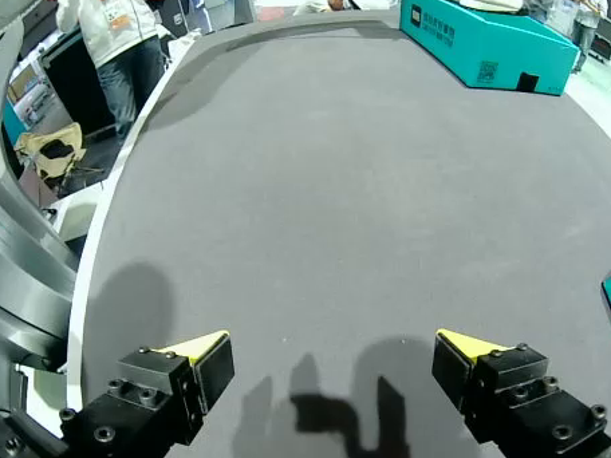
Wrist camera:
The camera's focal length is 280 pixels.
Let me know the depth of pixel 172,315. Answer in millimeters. Roughly 250 mm
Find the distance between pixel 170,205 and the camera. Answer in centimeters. Roughly 33.1 cm
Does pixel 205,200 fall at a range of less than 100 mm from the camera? No
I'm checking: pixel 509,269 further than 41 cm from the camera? No
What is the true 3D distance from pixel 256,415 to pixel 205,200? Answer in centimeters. Roughly 24.2 cm
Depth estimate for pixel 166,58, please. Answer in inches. Roughly 61.3 in
